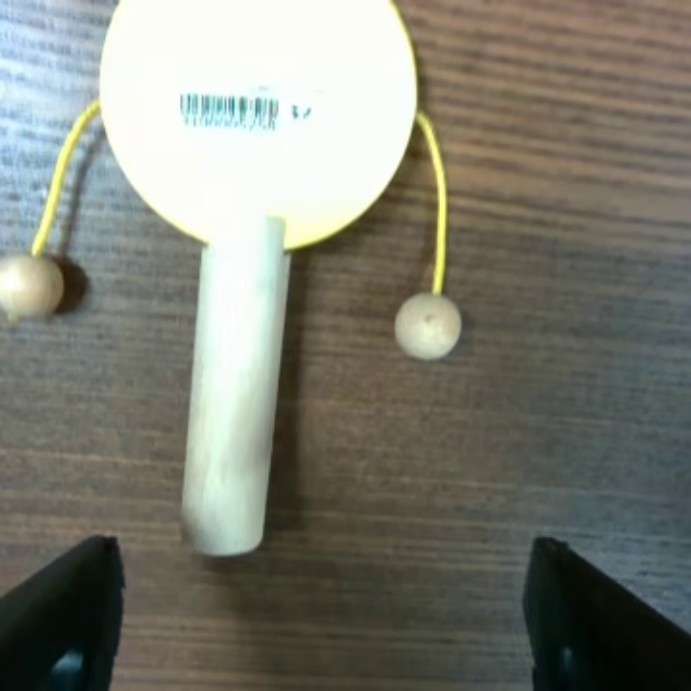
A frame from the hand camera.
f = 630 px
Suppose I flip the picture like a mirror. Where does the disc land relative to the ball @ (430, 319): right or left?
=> right
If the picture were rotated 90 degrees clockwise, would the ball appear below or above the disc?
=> below
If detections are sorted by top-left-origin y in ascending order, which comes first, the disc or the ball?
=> the disc
